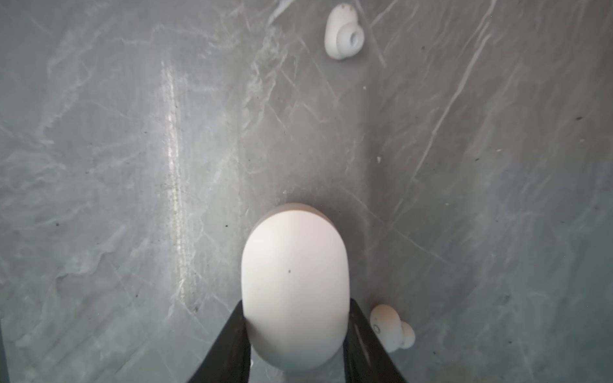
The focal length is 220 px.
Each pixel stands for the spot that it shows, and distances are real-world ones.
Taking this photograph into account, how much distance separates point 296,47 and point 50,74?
119 millimetres

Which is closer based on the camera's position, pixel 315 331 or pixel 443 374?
pixel 315 331

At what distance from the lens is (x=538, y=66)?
0.414ft

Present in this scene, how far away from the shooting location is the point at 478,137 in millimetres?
126

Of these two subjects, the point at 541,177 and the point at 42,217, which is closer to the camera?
the point at 42,217

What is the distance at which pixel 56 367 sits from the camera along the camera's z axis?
0.368 ft

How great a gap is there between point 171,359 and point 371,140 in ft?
0.510

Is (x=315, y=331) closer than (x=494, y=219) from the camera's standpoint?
Yes

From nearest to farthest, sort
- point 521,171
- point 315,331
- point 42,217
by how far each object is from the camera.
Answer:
point 315,331 → point 42,217 → point 521,171

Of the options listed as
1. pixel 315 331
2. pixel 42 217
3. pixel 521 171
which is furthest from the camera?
pixel 521 171

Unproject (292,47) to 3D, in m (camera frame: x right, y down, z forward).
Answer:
(-0.008, -0.069, 0.110)

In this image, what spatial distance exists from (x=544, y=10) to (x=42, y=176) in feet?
0.906

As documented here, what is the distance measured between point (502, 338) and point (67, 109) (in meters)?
0.267

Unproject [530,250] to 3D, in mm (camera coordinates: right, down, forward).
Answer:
(132, 32, 137)

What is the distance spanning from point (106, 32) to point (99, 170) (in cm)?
6.3

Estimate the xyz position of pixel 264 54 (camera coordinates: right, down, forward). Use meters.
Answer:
(-0.022, -0.066, 0.109)

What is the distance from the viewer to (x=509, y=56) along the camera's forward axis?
12.4 cm

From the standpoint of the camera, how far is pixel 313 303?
0.080 meters

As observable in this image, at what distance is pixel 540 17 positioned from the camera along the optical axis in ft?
0.405

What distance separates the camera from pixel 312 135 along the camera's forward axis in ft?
0.379

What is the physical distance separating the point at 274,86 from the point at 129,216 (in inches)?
3.82

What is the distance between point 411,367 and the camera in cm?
13.5

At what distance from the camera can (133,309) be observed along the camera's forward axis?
11.4 cm
